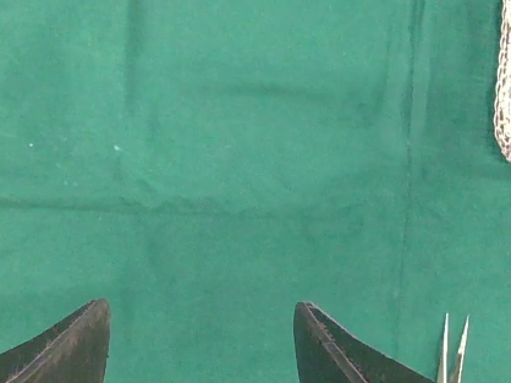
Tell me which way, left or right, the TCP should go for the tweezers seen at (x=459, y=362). right
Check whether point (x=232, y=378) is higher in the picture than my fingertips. no
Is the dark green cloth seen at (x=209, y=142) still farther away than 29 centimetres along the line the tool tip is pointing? no
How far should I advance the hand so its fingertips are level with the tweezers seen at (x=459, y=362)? 7.0 centimetres
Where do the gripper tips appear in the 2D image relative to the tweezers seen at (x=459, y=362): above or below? above
